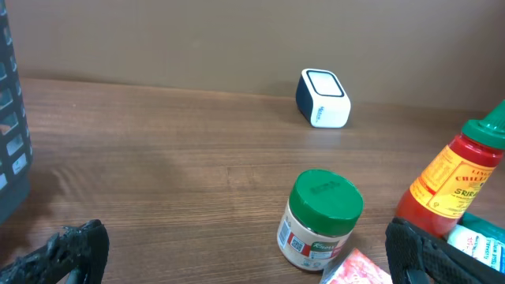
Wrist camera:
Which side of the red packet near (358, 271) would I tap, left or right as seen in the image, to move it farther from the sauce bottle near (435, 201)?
Right

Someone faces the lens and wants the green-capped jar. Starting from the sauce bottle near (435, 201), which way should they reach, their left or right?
Right

